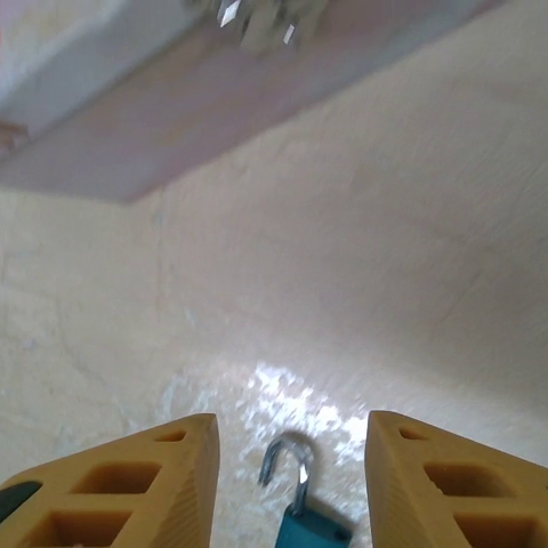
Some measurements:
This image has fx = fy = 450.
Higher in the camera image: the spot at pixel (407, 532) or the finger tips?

the finger tips

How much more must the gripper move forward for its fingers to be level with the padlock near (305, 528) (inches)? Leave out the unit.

1.2

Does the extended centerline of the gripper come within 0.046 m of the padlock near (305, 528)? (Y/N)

N

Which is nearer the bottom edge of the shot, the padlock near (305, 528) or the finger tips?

the padlock near (305, 528)

